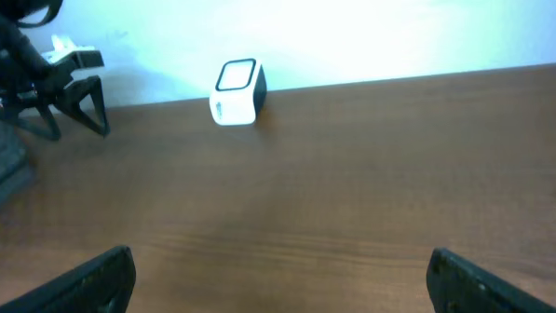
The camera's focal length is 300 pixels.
Question: how much behind the spot at column 115, row 229 is the spot at column 150, row 142
A rough figure will do. Write numbers in words.
Answer: one hundred eighty millimetres

Question: What distance separates the spot at column 150, row 142 from the spot at column 115, row 229? A rough figure will do. Write numbers in words.
Answer: two hundred twenty-three millimetres

Question: how much further back is the spot at column 380, row 145 compared to the spot at column 438, row 224
A rough figure will do. Write numbers in words.
Answer: one hundred twenty-six millimetres

Question: which is nearer, the spot at column 396, row 283 or the spot at column 289, row 252
Answer: the spot at column 396, row 283

Question: How long would a straight line from the spot at column 289, row 252 to the spot at column 256, row 192 be? A rough figure will do. Write numbers in words.
Answer: one hundred fourteen millimetres

